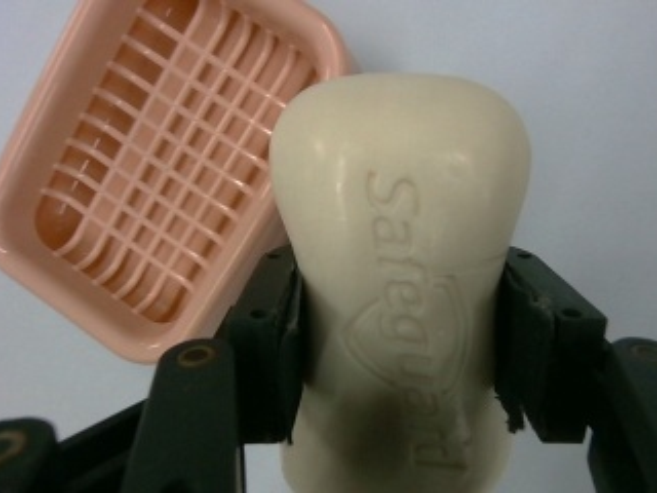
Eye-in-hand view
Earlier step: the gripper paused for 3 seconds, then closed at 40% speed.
> How far is the surface at [543, 222] from where the picture was taken? Use inches.
roughly 5.8 inches
> the pink soap dish near [144, 175] further from lens than the surface at [360, 202]
yes
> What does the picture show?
A black gripper has its jaws around a cream-coloured bar of soap, beside a pink soap dish on a pale surface.
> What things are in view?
A bar of soap, a pink soap dish and a black gripper on a pale surface.
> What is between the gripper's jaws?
A bar of soap
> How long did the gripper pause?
3 seconds
